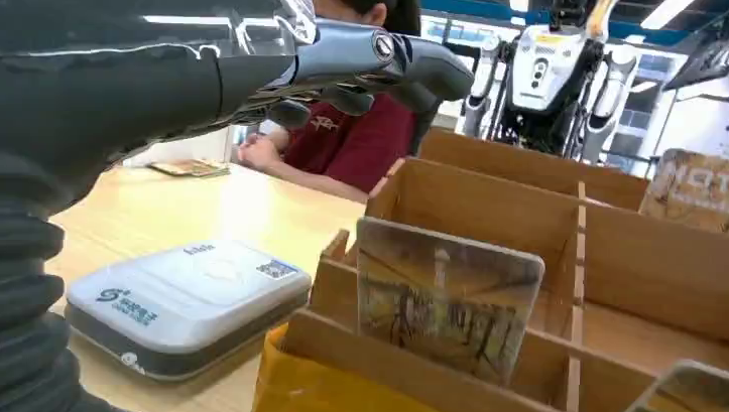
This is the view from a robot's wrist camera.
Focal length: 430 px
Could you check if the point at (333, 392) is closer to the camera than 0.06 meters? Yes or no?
no
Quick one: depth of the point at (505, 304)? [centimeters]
12.2 centimeters
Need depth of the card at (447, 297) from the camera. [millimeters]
128 millimeters
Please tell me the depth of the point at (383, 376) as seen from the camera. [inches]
5.6 inches
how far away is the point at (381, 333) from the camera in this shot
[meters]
0.146 meters
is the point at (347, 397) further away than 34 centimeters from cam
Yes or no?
no
